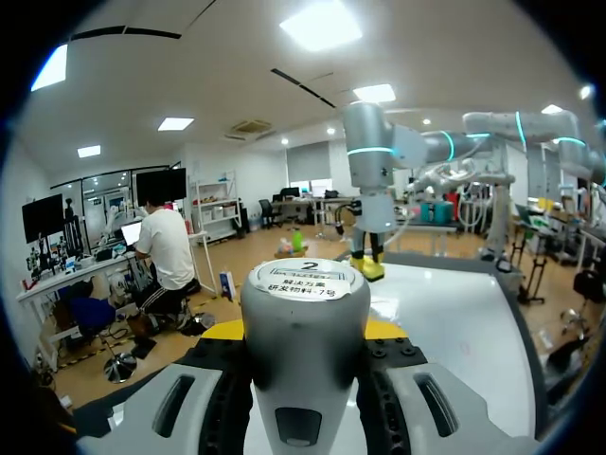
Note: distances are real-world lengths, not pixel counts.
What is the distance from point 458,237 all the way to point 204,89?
515.2 centimetres

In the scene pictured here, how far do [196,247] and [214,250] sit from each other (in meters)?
0.725

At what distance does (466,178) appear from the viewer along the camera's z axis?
112.4cm

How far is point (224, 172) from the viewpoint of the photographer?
15.650 ft

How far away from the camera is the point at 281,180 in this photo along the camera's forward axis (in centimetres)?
620.1

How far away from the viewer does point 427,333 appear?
32.1 centimetres

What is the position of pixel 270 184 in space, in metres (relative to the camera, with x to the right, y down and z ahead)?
(-1.143, -1.528, 5.875)

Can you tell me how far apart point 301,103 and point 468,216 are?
13.984 ft

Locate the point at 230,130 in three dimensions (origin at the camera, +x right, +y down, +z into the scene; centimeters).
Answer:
(-172.8, -233.0, 379.8)

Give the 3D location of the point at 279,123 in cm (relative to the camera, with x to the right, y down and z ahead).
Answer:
(-61.8, -242.8, 387.6)

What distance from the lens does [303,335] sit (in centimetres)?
5.9

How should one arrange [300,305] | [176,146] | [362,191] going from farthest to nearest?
[176,146]
[362,191]
[300,305]

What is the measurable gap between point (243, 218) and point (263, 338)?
5.394 metres

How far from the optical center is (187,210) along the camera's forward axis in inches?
167.52

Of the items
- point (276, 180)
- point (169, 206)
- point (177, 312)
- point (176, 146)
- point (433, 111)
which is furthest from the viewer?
point (276, 180)

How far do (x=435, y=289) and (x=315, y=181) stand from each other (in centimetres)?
553.1

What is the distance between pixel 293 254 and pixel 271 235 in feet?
7.080

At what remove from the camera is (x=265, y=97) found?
2.579 metres

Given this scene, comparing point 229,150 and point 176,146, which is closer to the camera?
point 176,146

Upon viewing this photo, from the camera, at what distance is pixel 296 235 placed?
2991 millimetres

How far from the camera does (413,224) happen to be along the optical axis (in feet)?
4.727

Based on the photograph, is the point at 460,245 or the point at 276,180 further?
the point at 276,180

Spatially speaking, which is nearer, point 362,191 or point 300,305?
point 300,305
